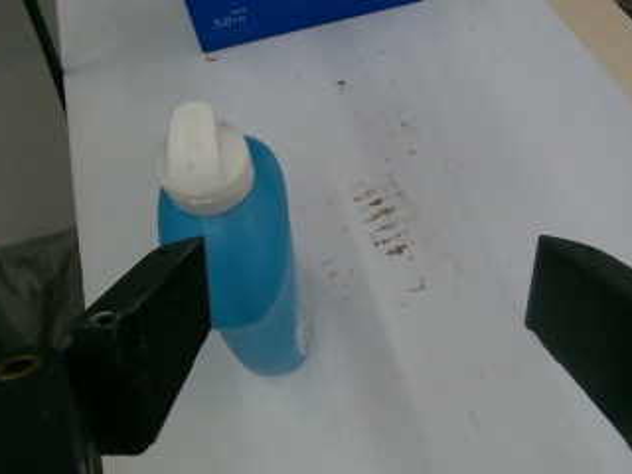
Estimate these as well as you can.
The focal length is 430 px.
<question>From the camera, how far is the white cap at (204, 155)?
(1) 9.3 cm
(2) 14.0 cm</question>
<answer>(2) 14.0 cm</answer>
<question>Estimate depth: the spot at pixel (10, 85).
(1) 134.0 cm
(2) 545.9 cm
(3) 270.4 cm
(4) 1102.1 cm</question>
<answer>(1) 134.0 cm</answer>
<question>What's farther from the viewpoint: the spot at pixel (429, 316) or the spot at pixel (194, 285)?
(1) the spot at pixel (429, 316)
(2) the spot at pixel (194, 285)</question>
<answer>(1) the spot at pixel (429, 316)</answer>
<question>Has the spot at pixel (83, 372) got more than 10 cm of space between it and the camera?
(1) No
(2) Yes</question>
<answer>(1) No</answer>
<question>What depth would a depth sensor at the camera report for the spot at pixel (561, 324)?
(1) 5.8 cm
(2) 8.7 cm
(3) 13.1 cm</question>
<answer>(2) 8.7 cm</answer>
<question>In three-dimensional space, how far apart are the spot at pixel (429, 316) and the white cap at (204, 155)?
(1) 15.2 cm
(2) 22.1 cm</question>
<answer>(2) 22.1 cm</answer>
